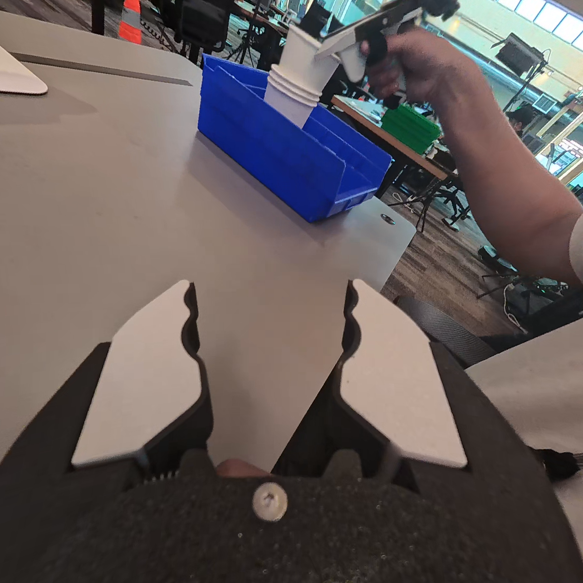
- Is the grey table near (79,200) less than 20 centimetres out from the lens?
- nope
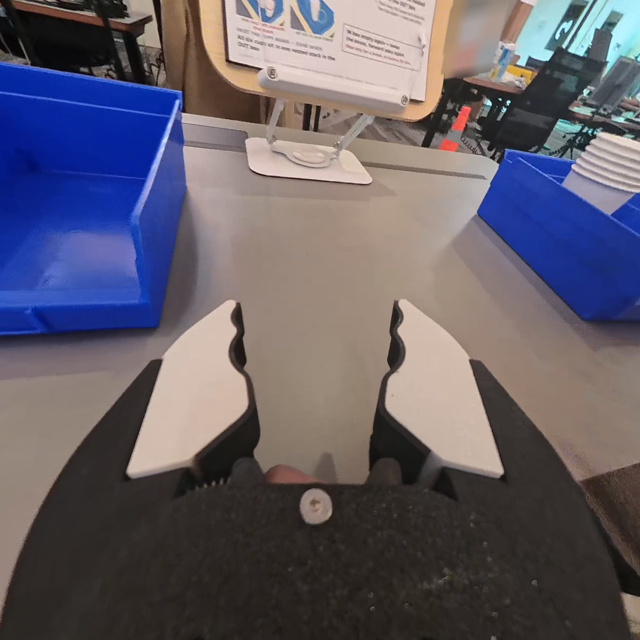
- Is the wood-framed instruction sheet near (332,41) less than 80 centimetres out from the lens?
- yep
